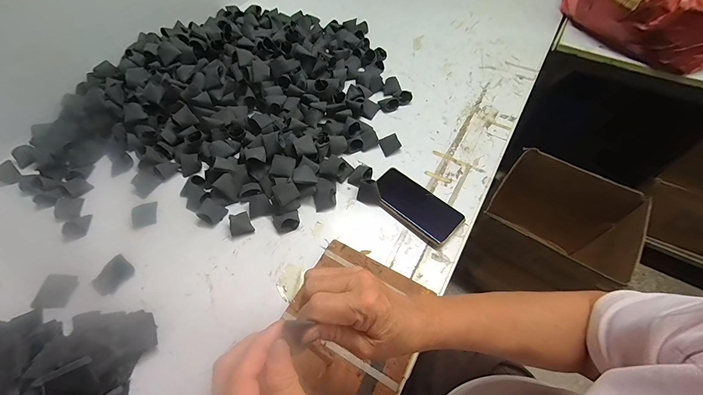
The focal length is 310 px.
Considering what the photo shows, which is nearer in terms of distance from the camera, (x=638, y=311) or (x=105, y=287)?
(x=638, y=311)

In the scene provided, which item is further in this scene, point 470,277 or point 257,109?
point 470,277

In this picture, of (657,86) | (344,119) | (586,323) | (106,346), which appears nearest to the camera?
(586,323)

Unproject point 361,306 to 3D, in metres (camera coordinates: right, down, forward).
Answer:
(0.007, 0.079, 0.224)

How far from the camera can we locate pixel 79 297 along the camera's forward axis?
0.467 meters

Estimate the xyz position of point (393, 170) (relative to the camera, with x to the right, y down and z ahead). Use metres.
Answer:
(0.078, -0.050, 0.576)

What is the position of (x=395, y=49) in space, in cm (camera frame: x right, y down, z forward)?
(11.5, -39.2, 81.9)

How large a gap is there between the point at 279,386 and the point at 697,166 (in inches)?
46.11

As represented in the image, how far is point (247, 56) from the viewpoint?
662 millimetres

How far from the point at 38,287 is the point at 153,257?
17.0 cm

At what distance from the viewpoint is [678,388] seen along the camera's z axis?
0.604 ft

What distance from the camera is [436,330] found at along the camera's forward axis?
0.853 feet

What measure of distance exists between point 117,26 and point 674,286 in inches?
78.63

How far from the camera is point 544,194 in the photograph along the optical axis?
3.637 feet

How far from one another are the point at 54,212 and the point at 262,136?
38.2 centimetres

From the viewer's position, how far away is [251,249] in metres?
0.506

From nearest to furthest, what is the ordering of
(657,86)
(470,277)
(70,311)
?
(70,311) → (657,86) → (470,277)

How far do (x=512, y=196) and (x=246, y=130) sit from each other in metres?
1.033

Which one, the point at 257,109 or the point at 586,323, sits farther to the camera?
the point at 257,109

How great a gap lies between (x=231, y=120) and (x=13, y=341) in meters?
0.459

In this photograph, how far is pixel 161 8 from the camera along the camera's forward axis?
0.783 meters

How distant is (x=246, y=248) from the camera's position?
50.6 cm

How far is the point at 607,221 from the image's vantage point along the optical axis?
3.393ft
